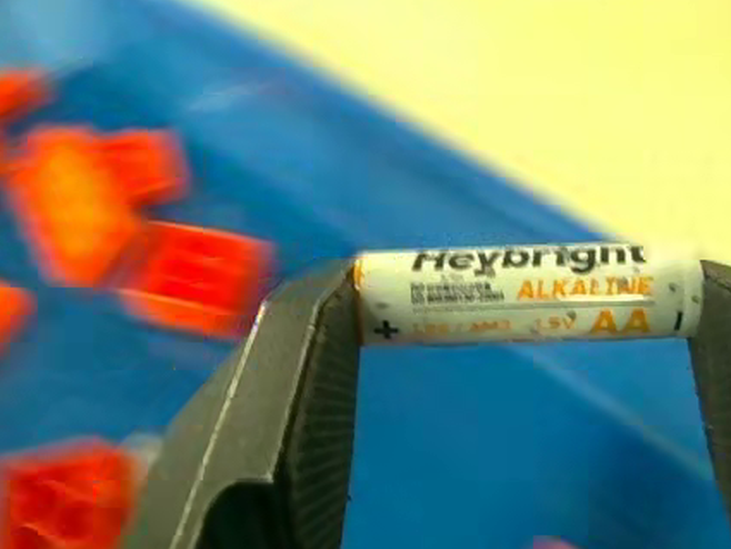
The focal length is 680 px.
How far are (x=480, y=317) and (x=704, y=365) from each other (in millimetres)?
30

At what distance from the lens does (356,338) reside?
0.09m

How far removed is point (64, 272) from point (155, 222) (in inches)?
1.26

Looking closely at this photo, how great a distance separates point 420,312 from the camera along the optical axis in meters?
0.09

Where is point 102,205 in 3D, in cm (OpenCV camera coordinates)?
(-8.7, -2.3, 23.1)

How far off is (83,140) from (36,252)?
0.05 metres

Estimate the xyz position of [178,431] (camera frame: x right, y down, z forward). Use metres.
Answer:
(-0.018, 0.015, 0.066)

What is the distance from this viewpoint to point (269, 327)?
3.08 inches

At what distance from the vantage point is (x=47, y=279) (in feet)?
0.73

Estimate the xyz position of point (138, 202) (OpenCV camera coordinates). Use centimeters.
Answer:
(-7.8, -2.5, 23.7)

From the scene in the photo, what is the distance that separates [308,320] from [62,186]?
18.7cm

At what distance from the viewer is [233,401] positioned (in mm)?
67

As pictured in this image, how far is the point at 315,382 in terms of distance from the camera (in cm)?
6.9

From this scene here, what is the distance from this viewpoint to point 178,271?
0.702 feet

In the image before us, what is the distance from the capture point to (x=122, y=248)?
22.7 cm

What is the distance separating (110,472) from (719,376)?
0.497 ft

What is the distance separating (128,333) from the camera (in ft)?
0.69
